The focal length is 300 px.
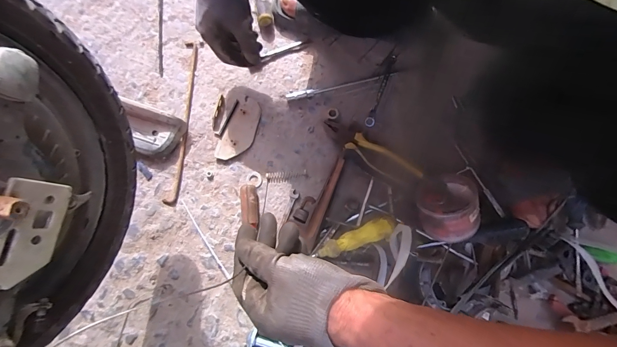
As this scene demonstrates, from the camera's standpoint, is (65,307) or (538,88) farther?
(538,88)

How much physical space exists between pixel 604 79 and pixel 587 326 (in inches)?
14.35

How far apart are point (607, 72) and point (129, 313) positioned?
827mm

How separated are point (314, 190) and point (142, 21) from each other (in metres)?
0.465

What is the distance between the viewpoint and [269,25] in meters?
0.571

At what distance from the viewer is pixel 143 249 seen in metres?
0.508

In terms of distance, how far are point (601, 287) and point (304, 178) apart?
48.5 centimetres

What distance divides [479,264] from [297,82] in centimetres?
42.8

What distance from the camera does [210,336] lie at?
0.480m

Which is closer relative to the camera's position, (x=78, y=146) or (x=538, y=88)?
(x=78, y=146)

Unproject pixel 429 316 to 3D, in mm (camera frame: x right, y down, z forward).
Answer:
(89, 105, 222)

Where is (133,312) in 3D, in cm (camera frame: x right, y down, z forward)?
(-28.3, 22.5, 49.2)

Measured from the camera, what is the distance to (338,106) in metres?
0.541

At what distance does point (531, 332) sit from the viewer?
7.60 inches

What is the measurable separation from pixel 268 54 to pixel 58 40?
34.3cm

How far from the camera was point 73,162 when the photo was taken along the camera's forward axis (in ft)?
0.996

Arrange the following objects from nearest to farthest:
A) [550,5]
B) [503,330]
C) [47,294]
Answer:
1. [503,330]
2. [47,294]
3. [550,5]

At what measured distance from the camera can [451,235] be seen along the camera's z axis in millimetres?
447

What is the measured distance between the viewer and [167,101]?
553mm

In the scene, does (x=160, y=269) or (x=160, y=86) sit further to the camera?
(x=160, y=86)

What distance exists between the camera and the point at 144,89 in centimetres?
56.1

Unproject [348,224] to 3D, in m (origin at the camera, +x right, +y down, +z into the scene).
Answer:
(0.064, 0.081, 0.483)

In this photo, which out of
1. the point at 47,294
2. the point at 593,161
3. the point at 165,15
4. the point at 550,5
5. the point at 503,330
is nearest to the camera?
the point at 503,330
